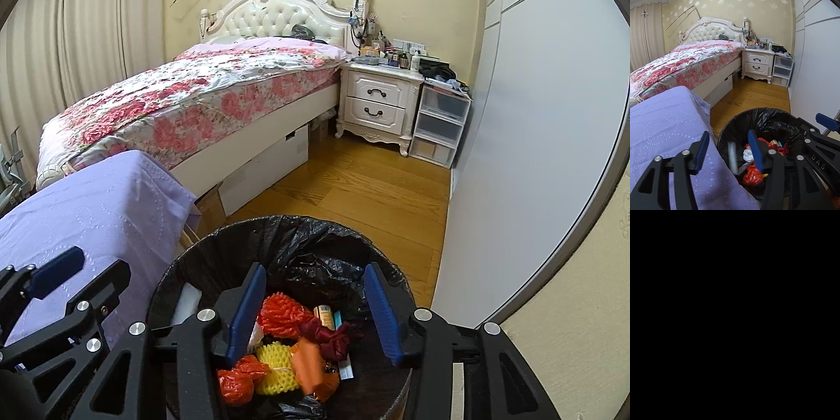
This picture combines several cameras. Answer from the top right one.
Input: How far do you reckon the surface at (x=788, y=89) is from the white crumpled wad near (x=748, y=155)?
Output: around 157 cm
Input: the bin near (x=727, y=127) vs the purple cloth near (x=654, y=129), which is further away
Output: the bin
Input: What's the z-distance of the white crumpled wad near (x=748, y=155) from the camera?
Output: around 25 cm
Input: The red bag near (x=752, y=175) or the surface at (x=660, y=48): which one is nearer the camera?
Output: the red bag near (x=752, y=175)
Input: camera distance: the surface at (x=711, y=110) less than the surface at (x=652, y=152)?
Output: no
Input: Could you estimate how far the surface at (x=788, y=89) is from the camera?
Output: around 149 cm
